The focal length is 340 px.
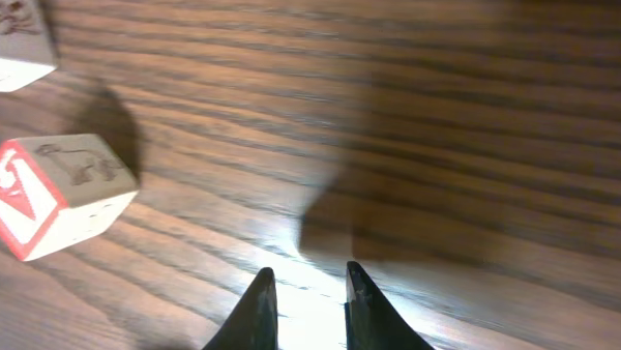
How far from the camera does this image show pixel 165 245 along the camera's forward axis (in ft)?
0.411

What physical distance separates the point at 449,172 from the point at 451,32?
0.038 m

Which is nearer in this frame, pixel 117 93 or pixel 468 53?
pixel 468 53

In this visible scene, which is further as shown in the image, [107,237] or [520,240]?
[107,237]

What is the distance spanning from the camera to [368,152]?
10.0 centimetres

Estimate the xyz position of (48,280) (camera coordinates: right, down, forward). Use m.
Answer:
(-0.117, 0.047, 0.146)

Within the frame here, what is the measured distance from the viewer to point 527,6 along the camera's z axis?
0.084 metres

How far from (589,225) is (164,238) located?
0.437ft

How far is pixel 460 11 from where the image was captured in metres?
0.088

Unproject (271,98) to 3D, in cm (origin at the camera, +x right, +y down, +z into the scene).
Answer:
(-1.2, -2.4, 10.5)

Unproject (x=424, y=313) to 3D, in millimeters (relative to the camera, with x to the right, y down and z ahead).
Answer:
(35, 42, 103)

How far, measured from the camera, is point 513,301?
0.096 m

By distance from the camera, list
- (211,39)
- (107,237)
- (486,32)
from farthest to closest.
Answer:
(107,237), (211,39), (486,32)

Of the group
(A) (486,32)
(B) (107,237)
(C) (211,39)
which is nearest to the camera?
(A) (486,32)

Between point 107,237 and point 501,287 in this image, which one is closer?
point 501,287

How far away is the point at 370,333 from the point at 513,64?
2.96 inches

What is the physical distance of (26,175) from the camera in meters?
0.098

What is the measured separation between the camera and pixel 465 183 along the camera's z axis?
0.310 ft

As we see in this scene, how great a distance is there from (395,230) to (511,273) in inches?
1.31

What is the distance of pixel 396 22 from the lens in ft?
0.304

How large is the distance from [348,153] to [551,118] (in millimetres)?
53

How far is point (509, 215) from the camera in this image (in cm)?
9.3

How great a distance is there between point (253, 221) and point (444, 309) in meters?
0.066
